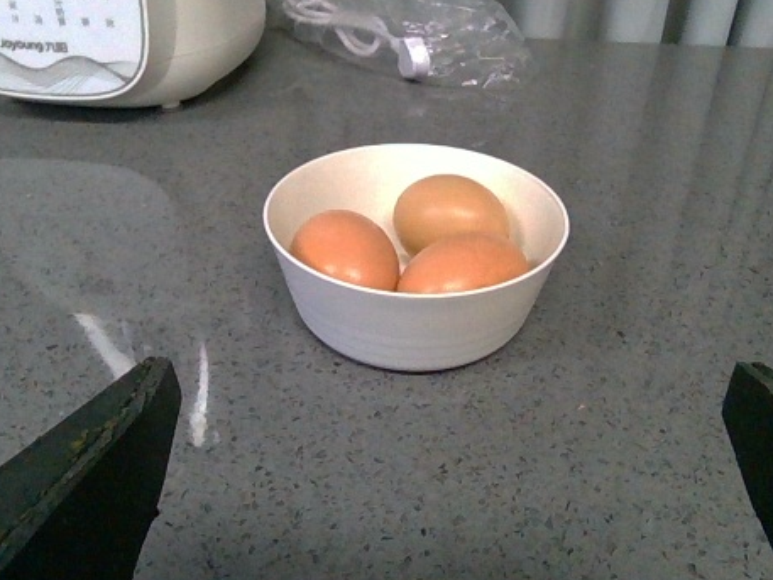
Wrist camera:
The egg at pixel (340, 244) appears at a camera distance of 26 cm.
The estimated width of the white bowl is 11 cm.
